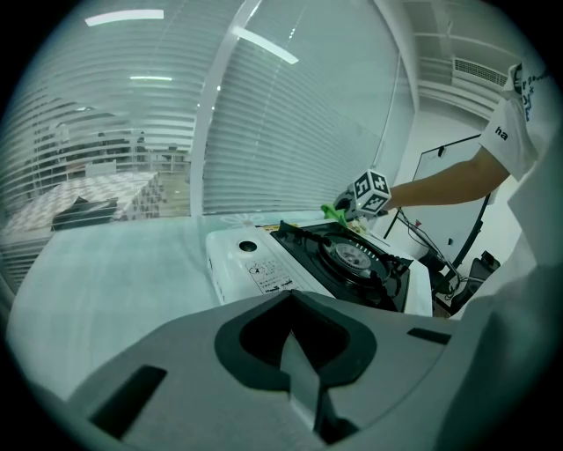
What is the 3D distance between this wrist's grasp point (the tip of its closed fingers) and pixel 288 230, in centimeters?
10.7

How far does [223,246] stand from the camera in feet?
0.510

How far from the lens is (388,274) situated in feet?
0.581

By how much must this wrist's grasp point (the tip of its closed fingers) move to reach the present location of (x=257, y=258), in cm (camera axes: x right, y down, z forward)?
(-4.1, -1.4, 4.0)

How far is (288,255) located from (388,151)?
1383mm

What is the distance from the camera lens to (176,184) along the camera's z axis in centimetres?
28.4

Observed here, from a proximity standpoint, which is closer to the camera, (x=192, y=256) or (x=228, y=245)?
(x=228, y=245)

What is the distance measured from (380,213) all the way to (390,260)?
0.571ft

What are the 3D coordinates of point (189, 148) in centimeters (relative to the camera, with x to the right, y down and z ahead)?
(-24.2, -19.1, 26.2)

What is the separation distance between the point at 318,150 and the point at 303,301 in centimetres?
58.7

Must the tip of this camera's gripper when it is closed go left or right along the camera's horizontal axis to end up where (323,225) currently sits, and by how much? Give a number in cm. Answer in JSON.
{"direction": "right", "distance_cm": 7.6}

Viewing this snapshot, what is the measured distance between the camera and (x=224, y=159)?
1.128 feet

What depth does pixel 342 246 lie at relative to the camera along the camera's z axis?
9.24 inches

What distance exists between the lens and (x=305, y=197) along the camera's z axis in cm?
61.9

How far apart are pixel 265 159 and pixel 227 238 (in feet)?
1.115

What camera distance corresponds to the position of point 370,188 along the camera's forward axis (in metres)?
0.259

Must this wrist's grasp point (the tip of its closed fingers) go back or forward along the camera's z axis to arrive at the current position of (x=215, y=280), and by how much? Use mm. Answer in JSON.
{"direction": "forward", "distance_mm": 30}

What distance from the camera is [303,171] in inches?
20.99

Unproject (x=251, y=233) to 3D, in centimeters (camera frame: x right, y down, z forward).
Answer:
(-5.3, 1.4, 19.5)

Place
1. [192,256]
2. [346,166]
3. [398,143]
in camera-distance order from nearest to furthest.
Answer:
[192,256] < [346,166] < [398,143]

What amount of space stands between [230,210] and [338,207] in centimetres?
35.8

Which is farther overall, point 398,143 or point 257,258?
point 398,143

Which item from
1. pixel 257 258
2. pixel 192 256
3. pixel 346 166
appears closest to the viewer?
pixel 257 258

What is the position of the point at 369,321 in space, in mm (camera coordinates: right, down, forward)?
(43, 49, 52)

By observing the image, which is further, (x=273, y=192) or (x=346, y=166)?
(x=346, y=166)

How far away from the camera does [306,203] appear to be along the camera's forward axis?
25.22 inches

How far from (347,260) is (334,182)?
608 mm
